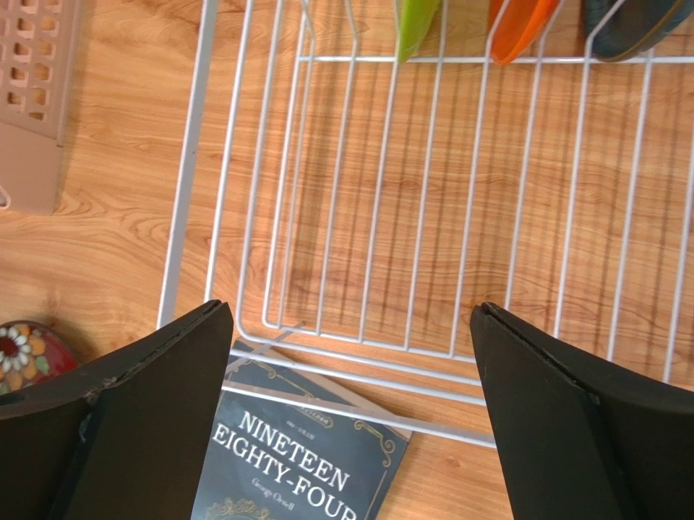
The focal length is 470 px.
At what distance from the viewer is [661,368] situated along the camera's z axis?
0.28m

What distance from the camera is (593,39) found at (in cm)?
27.4

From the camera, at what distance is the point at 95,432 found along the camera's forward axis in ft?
0.25

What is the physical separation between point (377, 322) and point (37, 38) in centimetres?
37.2

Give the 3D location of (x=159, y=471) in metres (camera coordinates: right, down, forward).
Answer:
(-0.040, 0.045, 0.099)

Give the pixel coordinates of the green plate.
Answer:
(416, 22)

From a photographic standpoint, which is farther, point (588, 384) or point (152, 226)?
point (152, 226)

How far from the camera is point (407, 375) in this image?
325mm

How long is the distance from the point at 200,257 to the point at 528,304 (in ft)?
0.82

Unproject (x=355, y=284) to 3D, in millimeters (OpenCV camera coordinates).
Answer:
(6, 18, 339)

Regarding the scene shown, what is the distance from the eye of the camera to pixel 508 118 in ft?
1.02

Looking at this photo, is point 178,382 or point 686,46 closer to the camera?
point 178,382

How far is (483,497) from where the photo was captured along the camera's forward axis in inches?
12.04

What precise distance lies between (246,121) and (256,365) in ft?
0.63

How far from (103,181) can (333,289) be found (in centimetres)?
23.5

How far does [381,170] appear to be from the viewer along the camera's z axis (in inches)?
13.18

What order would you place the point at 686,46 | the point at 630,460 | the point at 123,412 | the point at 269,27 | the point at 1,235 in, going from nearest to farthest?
the point at 630,460 < the point at 123,412 < the point at 686,46 < the point at 269,27 < the point at 1,235

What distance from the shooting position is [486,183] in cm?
31.5
